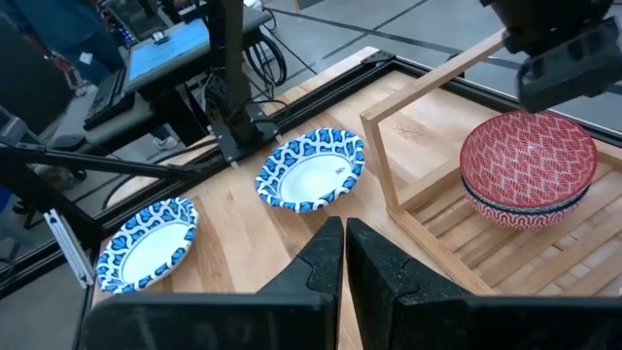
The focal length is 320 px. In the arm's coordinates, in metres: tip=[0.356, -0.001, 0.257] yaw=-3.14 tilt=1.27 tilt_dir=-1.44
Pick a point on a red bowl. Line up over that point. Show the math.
Red bowl: at (528, 152)
Where the gripper would land: below the picture
Error right in the picture ≈ 0.155 m
Error up in the picture ≈ 0.201 m
Picture right, in the arm's axes = (cos(yaw), sin(yaw)) = (cos(-3.14), sin(-3.14)) = (-1.000, -0.002)
Picture up, in the arm's axes = (-sin(yaw), cos(yaw)) = (0.002, -1.000)
Move = error right * picture right + error up * picture up = 0.155 * (-1.000, -0.002) + 0.201 * (0.002, -1.000) = (-0.155, -0.201) m
New position = tip + move = (0.356, -0.001) + (-0.155, -0.201) = (0.201, -0.202) m
Distance to move = sqrt((-0.155)^2 + (-0.201)^2) = 0.254 m
Lined up already (within 0.02 m)? 0.254 >= 0.02, so no
